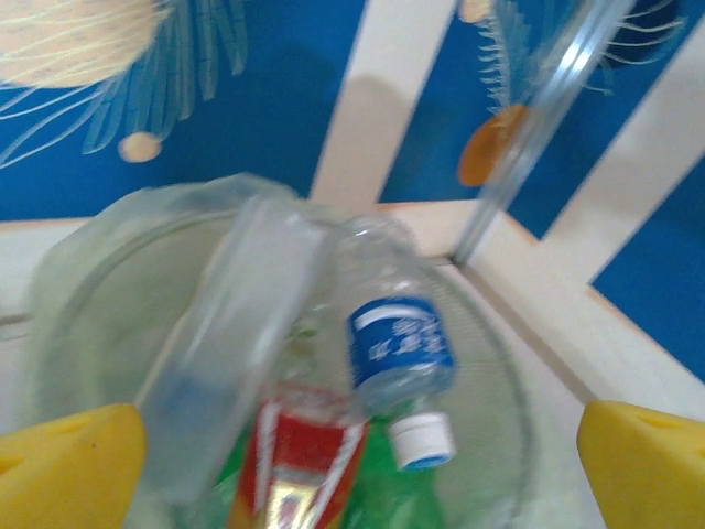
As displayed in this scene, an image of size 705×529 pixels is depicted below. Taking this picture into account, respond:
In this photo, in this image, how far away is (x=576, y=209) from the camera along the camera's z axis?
725 mm

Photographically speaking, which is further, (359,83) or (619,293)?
(619,293)

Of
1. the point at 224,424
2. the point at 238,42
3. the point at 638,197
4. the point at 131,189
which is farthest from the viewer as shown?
the point at 638,197

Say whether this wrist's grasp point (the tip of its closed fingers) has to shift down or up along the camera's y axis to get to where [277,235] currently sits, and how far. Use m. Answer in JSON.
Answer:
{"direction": "up", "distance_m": 0.051}

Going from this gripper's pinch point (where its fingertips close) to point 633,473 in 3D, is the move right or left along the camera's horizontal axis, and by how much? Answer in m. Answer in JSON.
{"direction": "right", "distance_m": 0.049}

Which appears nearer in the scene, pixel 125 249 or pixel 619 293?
pixel 125 249

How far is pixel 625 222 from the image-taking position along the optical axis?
66.6cm

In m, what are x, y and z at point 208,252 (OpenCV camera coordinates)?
(-0.100, -0.008, 0.301)

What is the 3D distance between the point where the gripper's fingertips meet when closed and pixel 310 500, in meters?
0.138

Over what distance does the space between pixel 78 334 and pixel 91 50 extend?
0.989 feet

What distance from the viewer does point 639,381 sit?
2.207 feet

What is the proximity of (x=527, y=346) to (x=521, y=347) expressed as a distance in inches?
0.60

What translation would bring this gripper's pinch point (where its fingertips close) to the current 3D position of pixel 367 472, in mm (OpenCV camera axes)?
(7, 85, 155)

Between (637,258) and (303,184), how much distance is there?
1.696 ft

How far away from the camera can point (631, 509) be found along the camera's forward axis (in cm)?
7.7

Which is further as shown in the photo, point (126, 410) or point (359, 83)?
point (359, 83)

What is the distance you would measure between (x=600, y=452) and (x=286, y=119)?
501 mm

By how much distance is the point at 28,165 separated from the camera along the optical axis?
0.415 m

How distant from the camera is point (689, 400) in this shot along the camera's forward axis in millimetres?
622

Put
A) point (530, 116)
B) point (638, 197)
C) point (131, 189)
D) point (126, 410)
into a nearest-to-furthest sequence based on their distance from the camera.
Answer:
point (126, 410), point (131, 189), point (638, 197), point (530, 116)

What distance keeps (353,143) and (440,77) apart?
0.151m

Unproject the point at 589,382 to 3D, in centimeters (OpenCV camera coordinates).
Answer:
(40.6, 20.4, 73.8)

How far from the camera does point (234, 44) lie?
434 millimetres

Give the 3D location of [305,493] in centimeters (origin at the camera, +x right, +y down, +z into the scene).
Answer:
(-2.3, 10.9, 20.5)

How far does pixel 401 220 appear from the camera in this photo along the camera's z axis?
0.769 meters

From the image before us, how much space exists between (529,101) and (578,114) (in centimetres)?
8.1

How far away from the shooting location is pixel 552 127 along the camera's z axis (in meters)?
0.738
